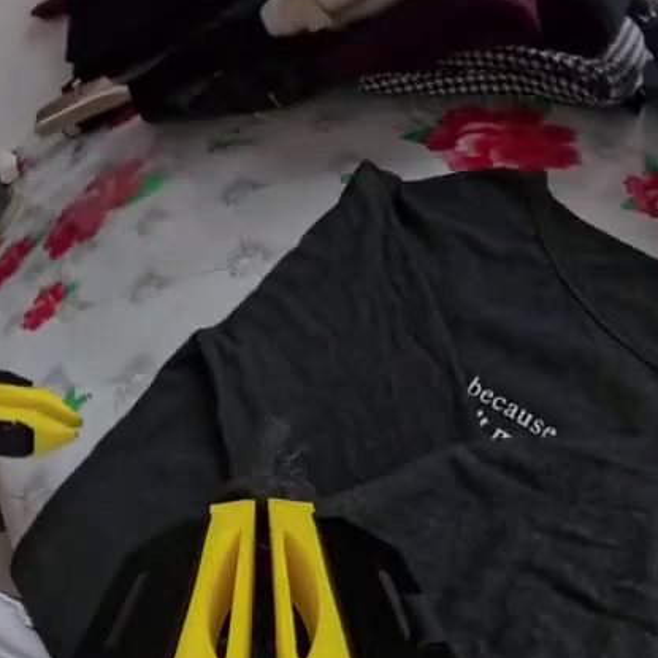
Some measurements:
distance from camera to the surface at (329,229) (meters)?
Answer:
Maybe 0.348m.
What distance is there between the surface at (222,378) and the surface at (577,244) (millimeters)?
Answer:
Straight line: 259mm.
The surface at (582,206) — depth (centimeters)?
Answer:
About 32.5cm.
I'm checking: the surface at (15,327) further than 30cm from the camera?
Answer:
Yes
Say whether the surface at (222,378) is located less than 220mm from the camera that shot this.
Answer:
No
